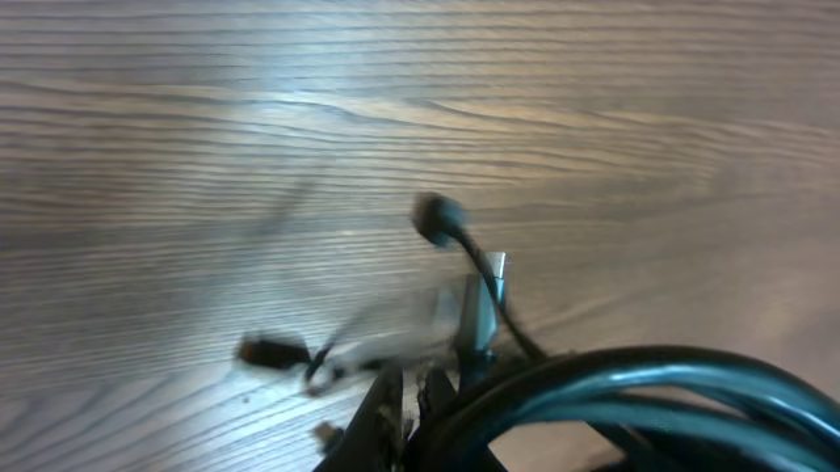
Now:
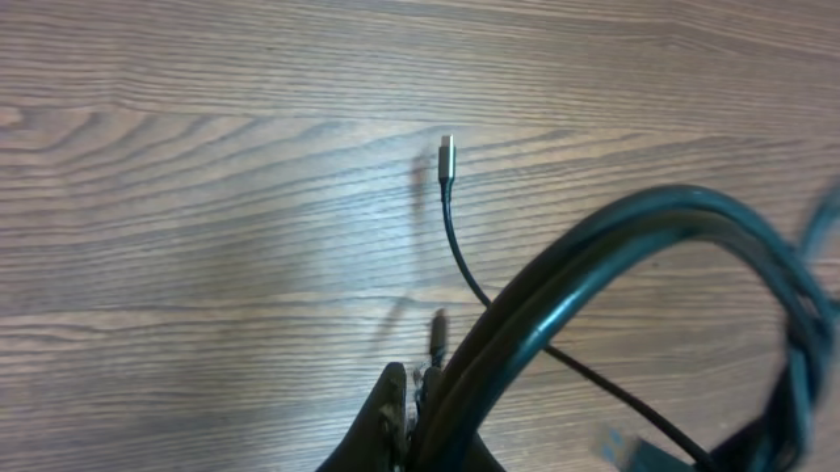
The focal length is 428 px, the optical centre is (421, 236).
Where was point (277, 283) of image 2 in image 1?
[169, 69]
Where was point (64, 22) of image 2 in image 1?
out of view
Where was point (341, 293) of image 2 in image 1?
[258, 92]
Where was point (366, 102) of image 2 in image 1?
out of view
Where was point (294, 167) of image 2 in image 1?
out of view
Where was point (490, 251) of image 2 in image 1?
[444, 62]
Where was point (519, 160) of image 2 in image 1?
out of view
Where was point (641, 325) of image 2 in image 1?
[590, 169]
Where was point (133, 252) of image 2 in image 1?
out of view
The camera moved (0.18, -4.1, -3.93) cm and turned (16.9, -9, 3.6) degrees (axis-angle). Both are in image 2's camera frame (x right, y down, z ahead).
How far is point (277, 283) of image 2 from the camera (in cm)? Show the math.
Same point in image 1: (169, 69)
Lens distortion: small
Without the rotation = (169, 69) rotated by (-16.9, 9, -3.6) degrees = (259, 222)
Shift in y = 222 - 283 = -61 px
Pixels from centre = 222 - 236 = -14 px
Depth = (focal length · move down - pixels from centre · move ahead) / shift = (428 · (-4.1) - (-14) · (-3.93)) / (-61) = (-1754.8 - 55.02) / (-61) = -1809.82 / (-61) = 29.7 cm
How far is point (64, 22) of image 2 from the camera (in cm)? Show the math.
Same point in image 1: out of view, so can't triangulate
Depth ≈ 26.1 cm
